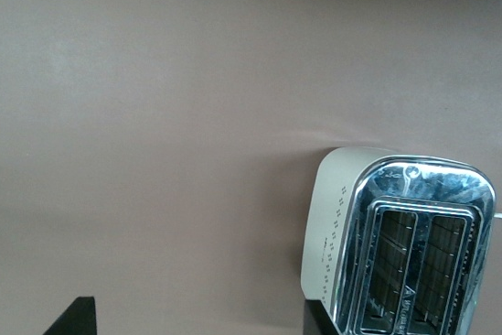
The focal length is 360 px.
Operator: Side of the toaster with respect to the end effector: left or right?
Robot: Right
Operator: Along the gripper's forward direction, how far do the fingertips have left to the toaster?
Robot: 208 mm
